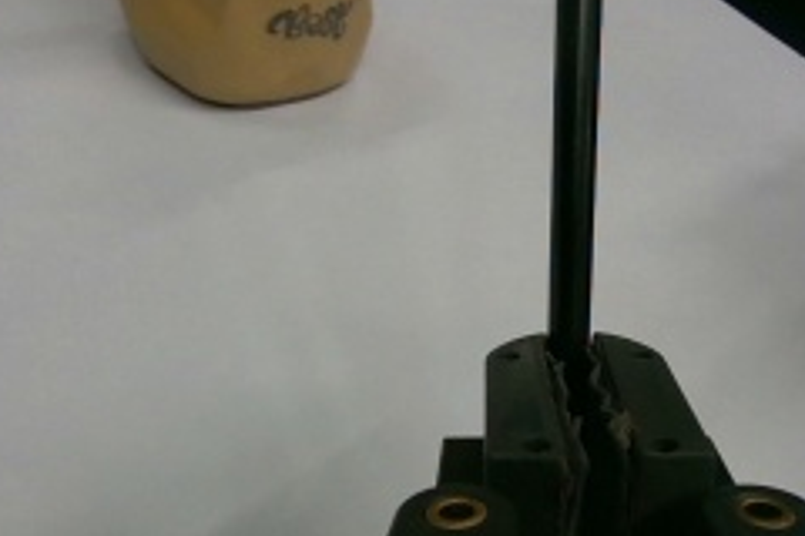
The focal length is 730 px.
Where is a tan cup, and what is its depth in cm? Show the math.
Location: (249, 35)
Opposite edges: (135, 40), (363, 40)
Apparent size = 363 - 135 = 228 px
Real size ~ 7.5 cm
Distance from the camera = focal length * real size / apparent size = 730 * 7.5 / 228 = 24.0 cm
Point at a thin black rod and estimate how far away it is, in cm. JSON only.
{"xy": [565, 323], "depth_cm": 10.9}
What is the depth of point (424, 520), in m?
0.070
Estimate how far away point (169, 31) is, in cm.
22.7
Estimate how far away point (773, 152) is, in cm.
37.2
